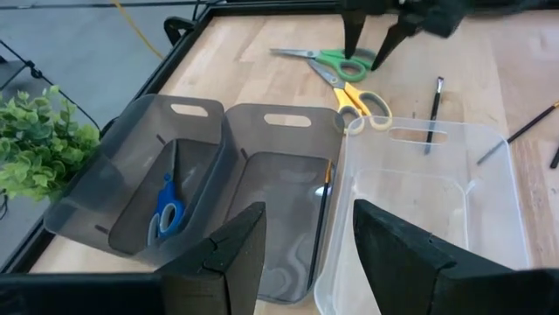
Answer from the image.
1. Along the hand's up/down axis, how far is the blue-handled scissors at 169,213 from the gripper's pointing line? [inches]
down 4.3 inches
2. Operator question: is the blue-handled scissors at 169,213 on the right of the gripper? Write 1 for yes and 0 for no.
0
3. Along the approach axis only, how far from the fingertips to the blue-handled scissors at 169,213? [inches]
7.1 inches
